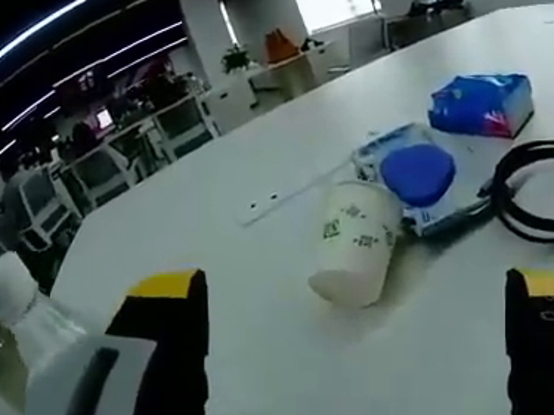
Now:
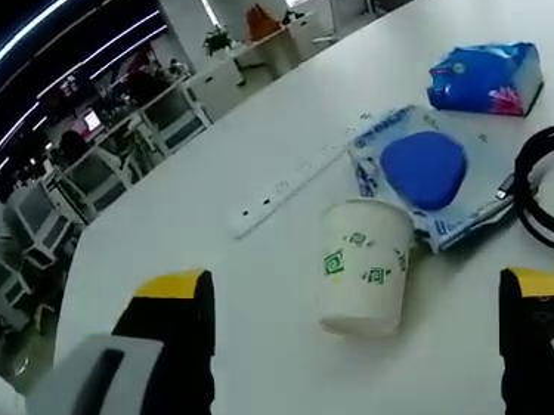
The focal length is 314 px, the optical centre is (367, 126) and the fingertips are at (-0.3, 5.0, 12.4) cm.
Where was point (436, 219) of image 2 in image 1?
[422, 210]
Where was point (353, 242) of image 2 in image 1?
[349, 214]
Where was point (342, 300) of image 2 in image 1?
[335, 259]
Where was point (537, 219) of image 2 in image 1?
[512, 214]
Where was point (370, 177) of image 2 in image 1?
[369, 179]
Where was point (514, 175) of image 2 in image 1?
[494, 178]
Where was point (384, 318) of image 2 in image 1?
[370, 277]
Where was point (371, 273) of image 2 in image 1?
[361, 239]
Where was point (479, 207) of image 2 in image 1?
[461, 204]
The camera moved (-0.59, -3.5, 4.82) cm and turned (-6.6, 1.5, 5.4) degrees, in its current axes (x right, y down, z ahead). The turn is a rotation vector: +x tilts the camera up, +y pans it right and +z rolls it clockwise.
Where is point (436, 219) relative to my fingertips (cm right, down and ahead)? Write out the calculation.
Same point in image 1: (422, 210)
Lens distortion: small
Without the rotation = (422, 210) rotated by (6.6, -1.5, -5.4) degrees = (418, 167)
Parallax in y = 167 - 219 = -52 px
Pixels from centre = 167 - 126 = 41 px
Depth = (focal length × move down - pixels from centre × move ahead) / parallax = (314 × (-3.5) - 41 × 4.82) / (-52) = (-1099 - 197.62) / (-52) = -1296.62 / (-52) = 24.9 cm
Right of the camera ≈ 5.8 cm
Down from the camera ≈ 7.8 cm
Offset = (right, down, depth) - fingertips = (5.8, 7.8, 24.9) - (-0.3, 5.0, 12.4) = (6.1, 2.8, 12.5) cm
If I closed now, would that point be between the fingertips? no
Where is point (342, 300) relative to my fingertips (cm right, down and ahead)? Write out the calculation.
Same point in image 1: (335, 259)
Lens distortion: too large to triangulate
Depth ≈ 17.3 cm
Right of the camera ≈ -1.6 cm
Down from the camera ≈ 10.8 cm
Offset = (right, down, depth) - fingertips = (-1.6, 10.8, 17.3) - (-0.3, 5.0, 12.4) = (-1.3, 5.8, 4.9) cm
If I closed now, would that point be between the fingertips? no
